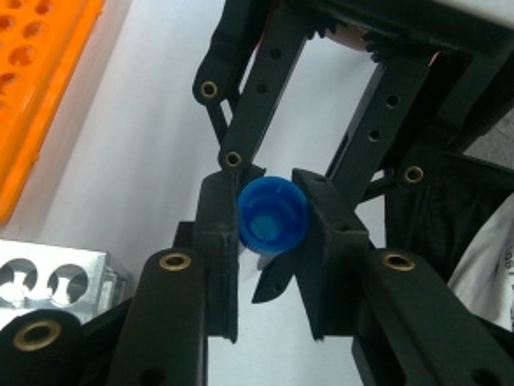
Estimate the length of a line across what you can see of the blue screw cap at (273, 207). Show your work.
Real span ≈ 1.9 cm
Edge pixels: (273, 177), (273, 255)
Apparent span = 255 - 177 = 78 px
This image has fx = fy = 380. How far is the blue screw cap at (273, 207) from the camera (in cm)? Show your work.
Distance = focal length × real span / apparent span = 380 × 1.9 / 78 = 9.3 cm
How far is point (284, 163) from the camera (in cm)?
29.3
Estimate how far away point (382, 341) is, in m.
0.068
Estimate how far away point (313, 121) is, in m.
0.310
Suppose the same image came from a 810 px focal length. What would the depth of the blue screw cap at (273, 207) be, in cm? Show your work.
Distance = focal length × real span / apparent span = 810 × 1.9 / 78 = 19.7 cm
